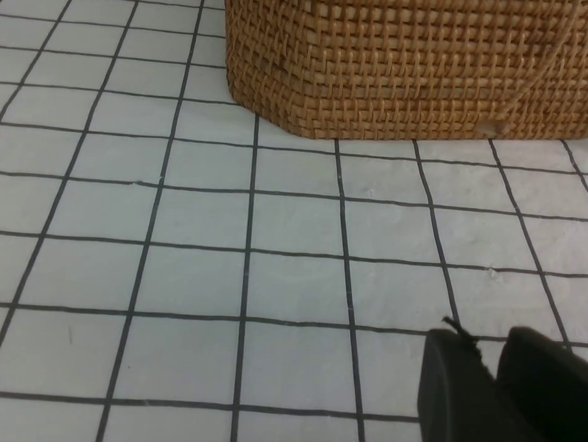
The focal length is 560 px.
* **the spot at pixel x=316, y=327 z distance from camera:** 25 centimeters.
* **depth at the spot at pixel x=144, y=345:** 23 centimeters.
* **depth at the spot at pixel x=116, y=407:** 21 centimeters.
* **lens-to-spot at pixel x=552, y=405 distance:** 10 centimeters.
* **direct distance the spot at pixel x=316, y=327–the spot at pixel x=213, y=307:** 5 centimeters.
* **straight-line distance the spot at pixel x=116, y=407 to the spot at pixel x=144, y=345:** 3 centimeters.
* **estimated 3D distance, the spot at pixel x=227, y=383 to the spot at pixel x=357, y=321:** 7 centimeters.
